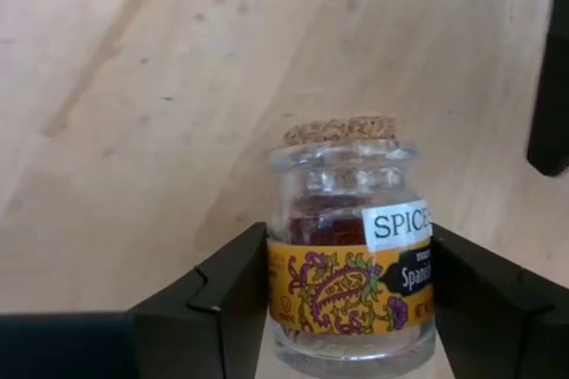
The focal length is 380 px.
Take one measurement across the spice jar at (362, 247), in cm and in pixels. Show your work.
Physical size ≈ 3.8 cm
Edges: (268, 250), (428, 245)
Size in the image = sqrt((428 - 268)^2 + (250 - 245)^2) = 160 px
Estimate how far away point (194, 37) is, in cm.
11.5
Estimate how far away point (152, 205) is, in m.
0.11
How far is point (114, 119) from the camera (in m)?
0.11
